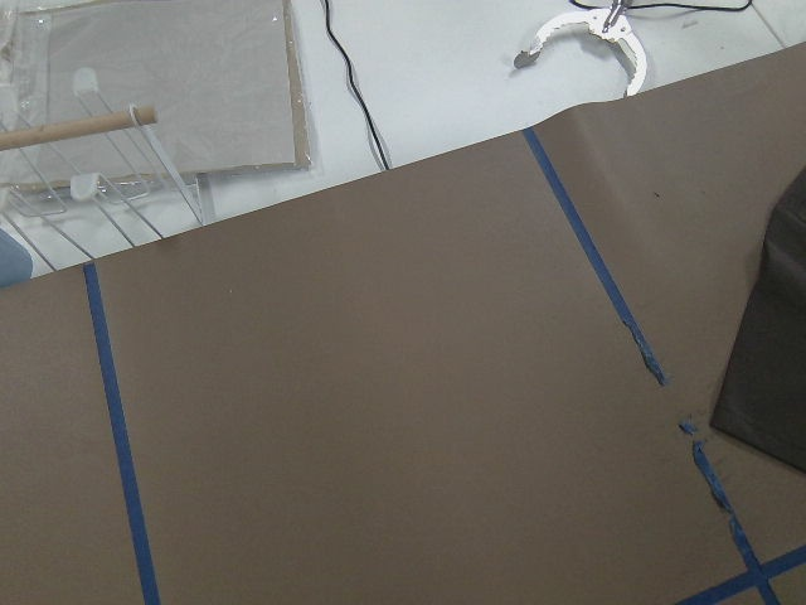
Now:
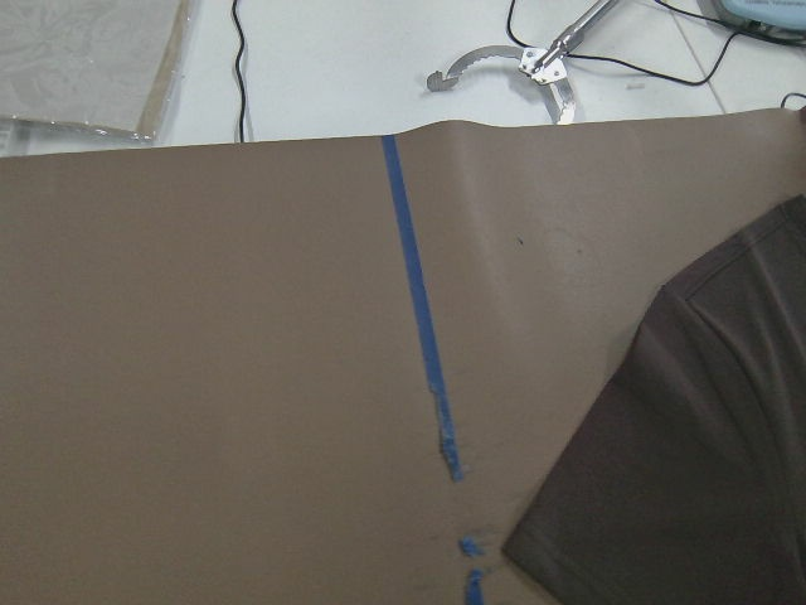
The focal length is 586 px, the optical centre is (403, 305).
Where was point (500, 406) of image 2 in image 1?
[679, 325]
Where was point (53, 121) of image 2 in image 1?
[226, 168]
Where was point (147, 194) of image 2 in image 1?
[367, 219]
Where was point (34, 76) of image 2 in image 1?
[194, 131]
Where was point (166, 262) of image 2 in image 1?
[402, 269]
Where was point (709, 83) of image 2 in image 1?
[753, 6]
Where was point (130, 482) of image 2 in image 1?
[441, 431]
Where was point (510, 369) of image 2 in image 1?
[679, 296]
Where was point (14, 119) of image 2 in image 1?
[197, 171]
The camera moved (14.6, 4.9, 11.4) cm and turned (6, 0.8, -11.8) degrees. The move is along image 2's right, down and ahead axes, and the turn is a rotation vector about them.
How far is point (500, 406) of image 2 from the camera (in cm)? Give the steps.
Same point in image 1: (679, 325)
Lens distortion: small
With the camera's turn undone = (679, 325) rotated by (-6, -0.8, 11.8) degrees = (657, 442)
Disparity in x = 657 - 500 = 157 px
Pixels from centre = 657 - 403 = 254 px
Depth = (focal length * move right - pixels from centre * move ahead) / disparity = (586 * 14.6 - 254 * 11.4) / 157 = (8555.6 - 2895.6) / 157 = 5660 / 157 = 36.1 cm
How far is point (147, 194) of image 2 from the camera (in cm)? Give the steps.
Same point in image 1: (367, 219)
Lens distortion: small
With the camera's turn undone = (367, 219) rotated by (-6, -0.8, 11.8) degrees = (371, 274)
Disparity in x = 371 - 147 = 224 px
Pixels from centre = 371 - 403 = -32 px
Depth = (focal length * move right - pixels from centre * move ahead) / disparity = (586 * 14.6 - (-32) * 11.4) / 224 = (8555.6 - (-364.8)) / 224 = 8920.4 / 224 = 39.8 cm
